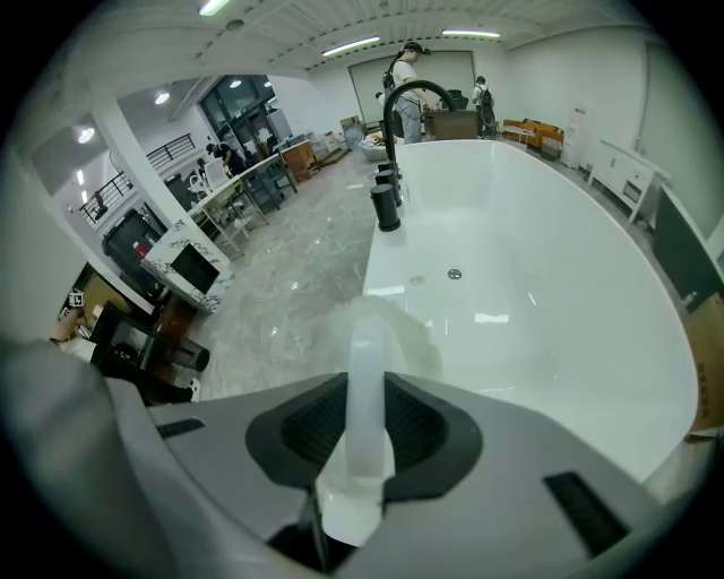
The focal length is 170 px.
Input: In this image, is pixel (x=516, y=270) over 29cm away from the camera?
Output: yes
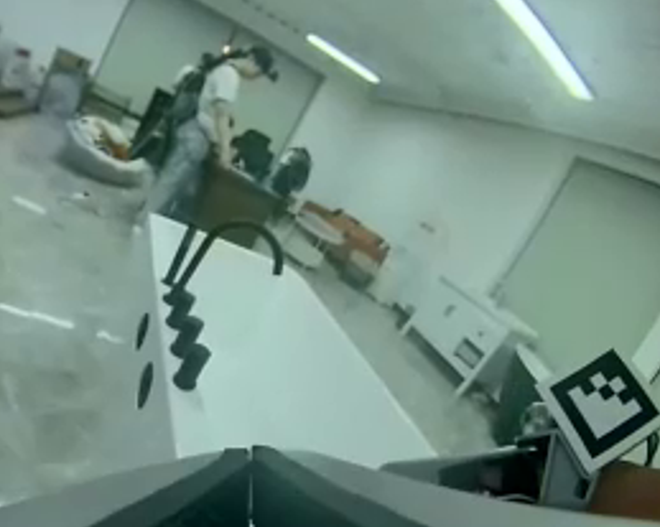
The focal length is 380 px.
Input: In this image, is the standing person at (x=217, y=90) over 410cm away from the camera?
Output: no
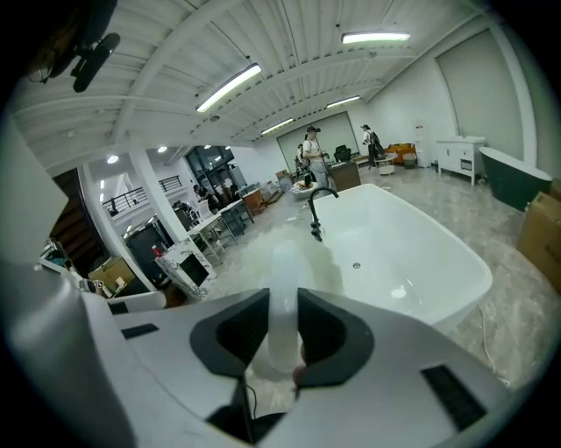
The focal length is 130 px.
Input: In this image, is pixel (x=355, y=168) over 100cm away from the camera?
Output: yes
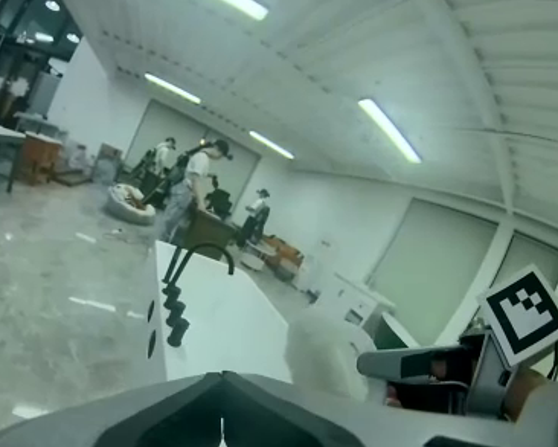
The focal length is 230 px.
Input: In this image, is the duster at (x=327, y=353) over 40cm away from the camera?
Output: no
